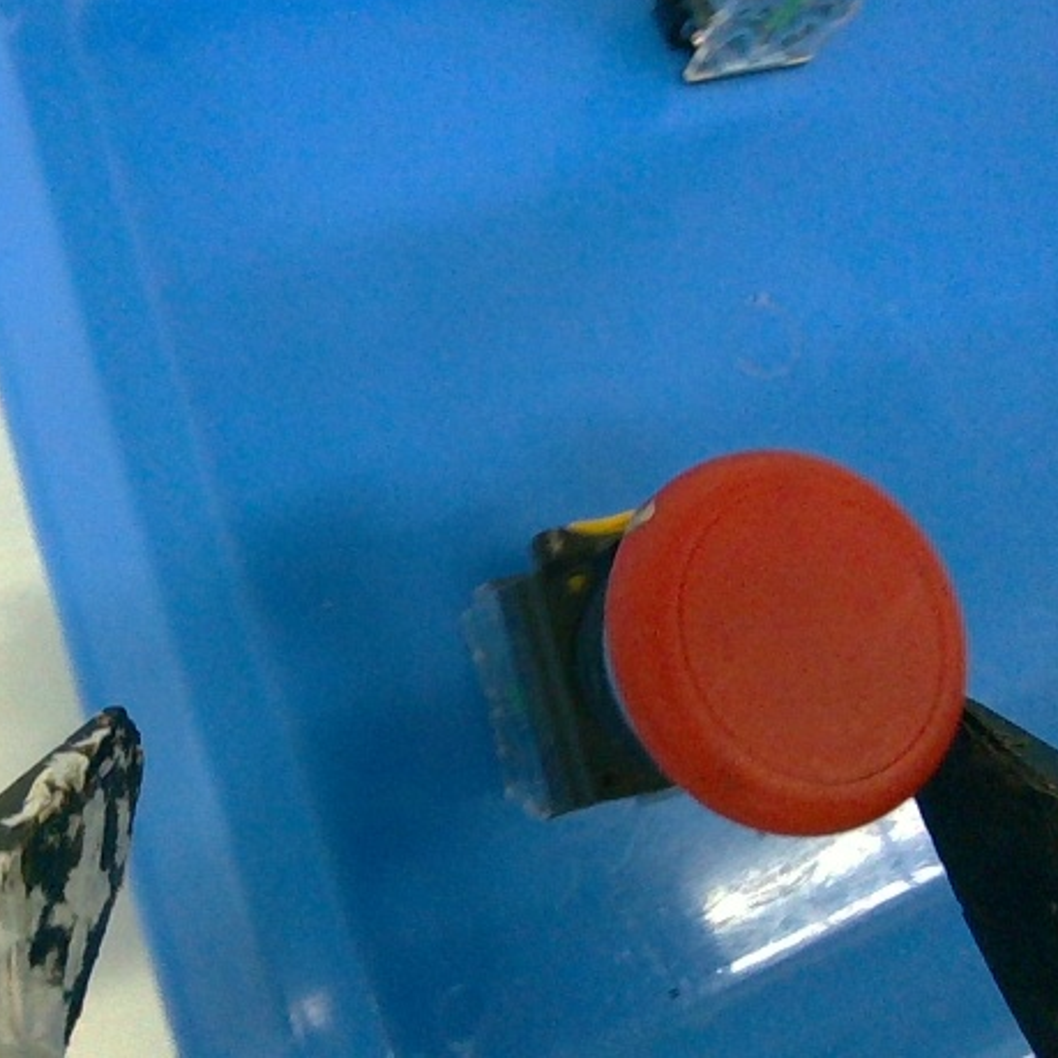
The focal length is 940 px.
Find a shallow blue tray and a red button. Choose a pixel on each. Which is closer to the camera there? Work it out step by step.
Shallow blue tray: pixel (376, 268), depth ≈ 17.6 cm
Red button: pixel (787, 625), depth ≈ 9.1 cm
Compare the depths: 9.1 < 17.6
Closer: red button
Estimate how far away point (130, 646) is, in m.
0.124
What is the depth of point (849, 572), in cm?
9.4
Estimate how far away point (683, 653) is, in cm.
8.8
